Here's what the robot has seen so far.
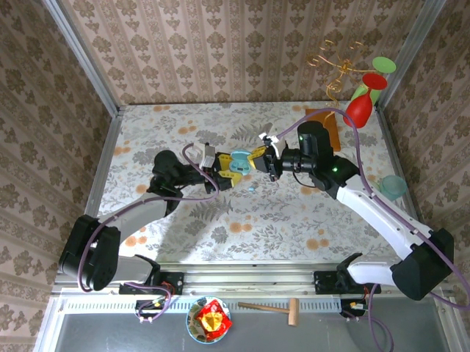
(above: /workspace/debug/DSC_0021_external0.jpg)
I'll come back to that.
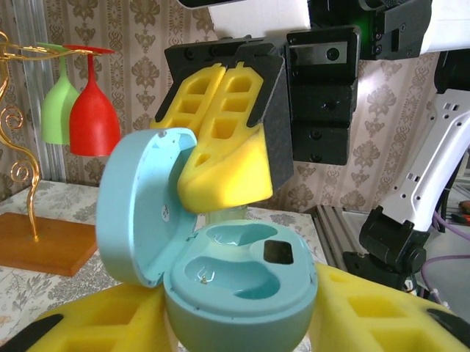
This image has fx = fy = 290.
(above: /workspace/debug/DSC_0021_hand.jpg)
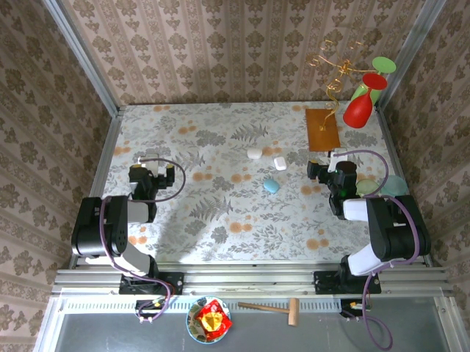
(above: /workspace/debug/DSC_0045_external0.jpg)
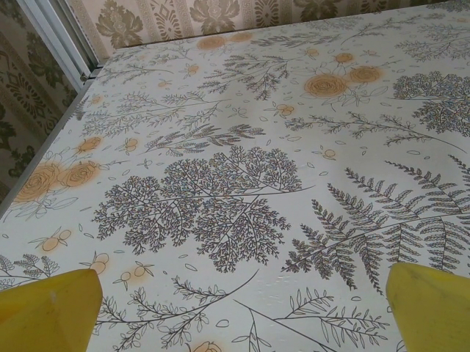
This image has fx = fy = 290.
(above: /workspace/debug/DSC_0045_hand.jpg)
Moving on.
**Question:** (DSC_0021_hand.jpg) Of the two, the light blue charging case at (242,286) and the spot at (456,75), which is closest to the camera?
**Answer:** light blue charging case at (242,286)

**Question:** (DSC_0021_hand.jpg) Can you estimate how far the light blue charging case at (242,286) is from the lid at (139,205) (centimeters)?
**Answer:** 3.3

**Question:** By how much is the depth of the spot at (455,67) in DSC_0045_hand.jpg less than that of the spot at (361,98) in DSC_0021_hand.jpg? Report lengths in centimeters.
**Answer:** 40.5

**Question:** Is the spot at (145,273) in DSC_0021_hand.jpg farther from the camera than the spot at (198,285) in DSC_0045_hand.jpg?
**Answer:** No.

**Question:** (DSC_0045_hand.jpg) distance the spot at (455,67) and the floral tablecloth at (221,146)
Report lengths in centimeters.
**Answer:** 23.3

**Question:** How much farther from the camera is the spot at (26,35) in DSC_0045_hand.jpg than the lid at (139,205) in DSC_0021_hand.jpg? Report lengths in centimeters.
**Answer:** 29.5

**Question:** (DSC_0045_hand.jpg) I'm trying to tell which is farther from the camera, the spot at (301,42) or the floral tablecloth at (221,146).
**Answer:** spot at (301,42)

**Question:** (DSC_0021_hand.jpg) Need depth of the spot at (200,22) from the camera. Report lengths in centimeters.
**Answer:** 63.8

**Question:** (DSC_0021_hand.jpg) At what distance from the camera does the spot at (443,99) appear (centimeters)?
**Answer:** 38.4

